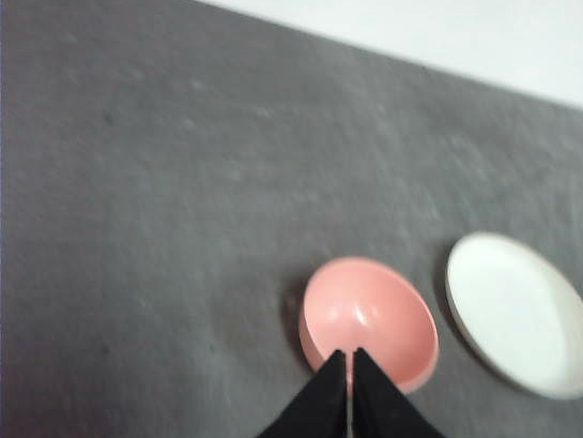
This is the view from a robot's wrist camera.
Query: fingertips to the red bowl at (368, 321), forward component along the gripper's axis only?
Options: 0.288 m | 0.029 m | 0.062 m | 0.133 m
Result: 0.288 m
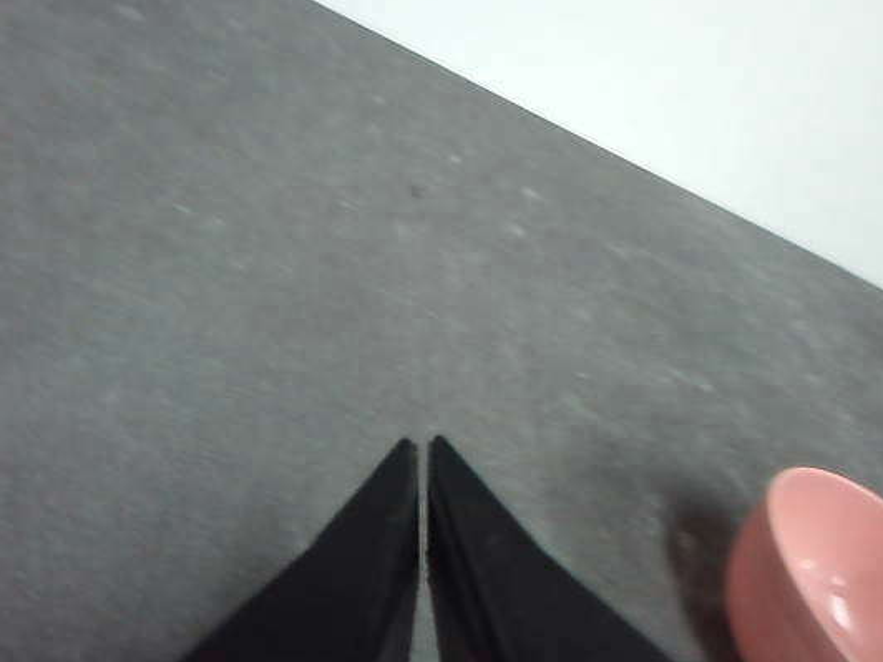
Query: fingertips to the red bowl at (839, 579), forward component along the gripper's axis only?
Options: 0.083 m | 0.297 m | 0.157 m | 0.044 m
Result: 0.157 m
